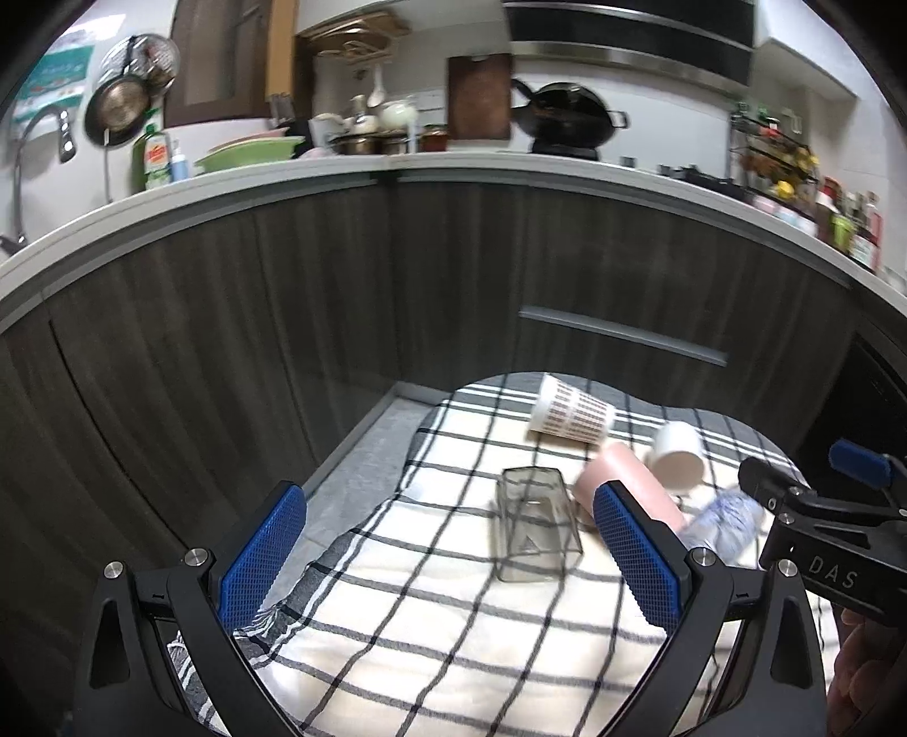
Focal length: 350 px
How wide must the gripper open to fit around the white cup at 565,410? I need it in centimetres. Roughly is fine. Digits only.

6

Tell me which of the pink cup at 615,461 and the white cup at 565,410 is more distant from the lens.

white cup

